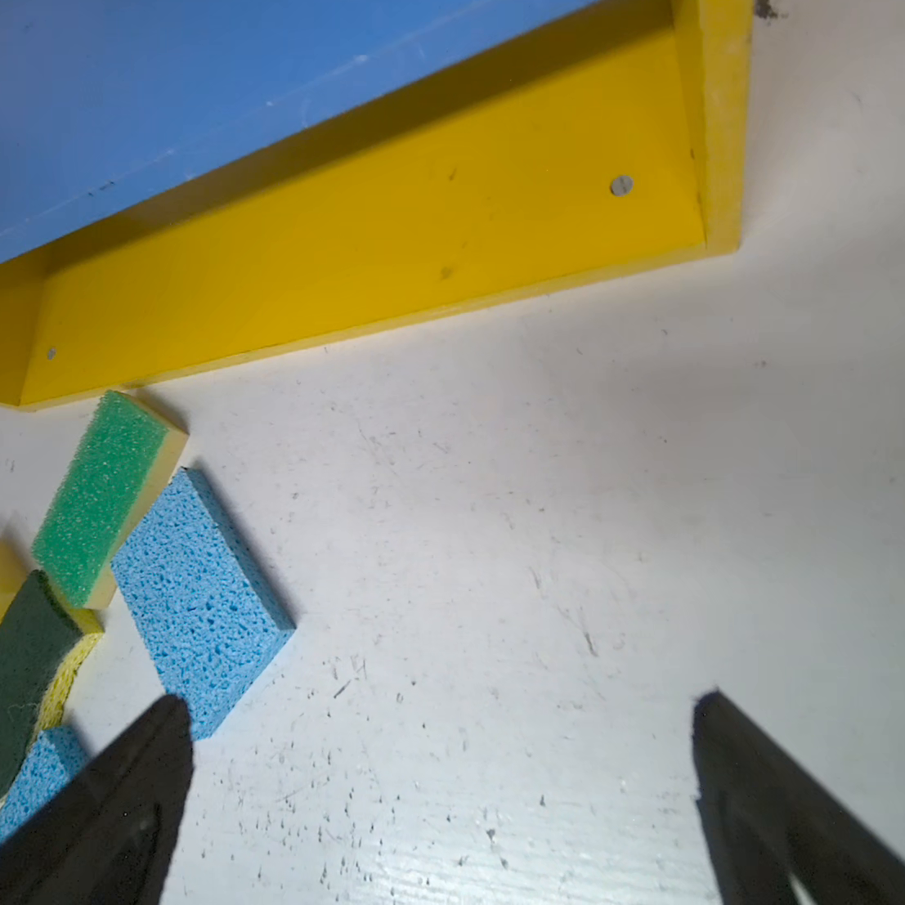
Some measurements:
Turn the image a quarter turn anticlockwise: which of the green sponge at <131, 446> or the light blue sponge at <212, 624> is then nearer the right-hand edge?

the light blue sponge

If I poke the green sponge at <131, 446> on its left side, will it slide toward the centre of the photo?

yes

